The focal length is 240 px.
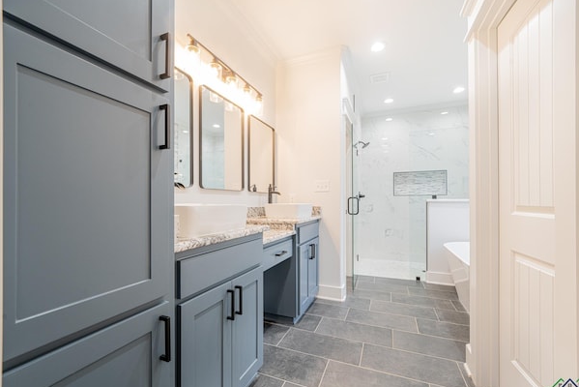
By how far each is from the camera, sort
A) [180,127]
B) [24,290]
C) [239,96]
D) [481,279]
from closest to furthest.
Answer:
[24,290]
[481,279]
[180,127]
[239,96]

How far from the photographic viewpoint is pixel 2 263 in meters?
0.44

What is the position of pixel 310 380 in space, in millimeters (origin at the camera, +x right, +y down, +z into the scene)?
(127, 1090, 1374)

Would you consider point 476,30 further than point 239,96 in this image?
No

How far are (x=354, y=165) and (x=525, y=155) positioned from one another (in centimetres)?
204

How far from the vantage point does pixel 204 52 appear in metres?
1.86

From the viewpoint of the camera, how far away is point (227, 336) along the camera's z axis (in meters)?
1.08

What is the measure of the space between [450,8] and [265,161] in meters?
2.12

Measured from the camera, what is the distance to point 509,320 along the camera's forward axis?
117 cm

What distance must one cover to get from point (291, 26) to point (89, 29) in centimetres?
209

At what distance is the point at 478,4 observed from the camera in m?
1.26

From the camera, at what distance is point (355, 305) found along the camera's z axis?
2.40 metres

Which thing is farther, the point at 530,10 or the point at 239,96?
the point at 239,96

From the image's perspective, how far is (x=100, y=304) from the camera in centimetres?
62

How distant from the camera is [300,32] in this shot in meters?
2.36

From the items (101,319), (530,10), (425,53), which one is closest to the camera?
(101,319)

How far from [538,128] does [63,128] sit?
1.61m

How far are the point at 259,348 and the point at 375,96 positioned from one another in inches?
145

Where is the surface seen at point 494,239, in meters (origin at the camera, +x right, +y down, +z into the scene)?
(1.11, 0.25, 1.27)

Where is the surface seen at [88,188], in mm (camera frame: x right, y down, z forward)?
(-507, -13, 613)

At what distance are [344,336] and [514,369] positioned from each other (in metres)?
1.00

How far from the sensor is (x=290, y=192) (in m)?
2.79

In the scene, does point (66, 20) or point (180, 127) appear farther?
point (180, 127)
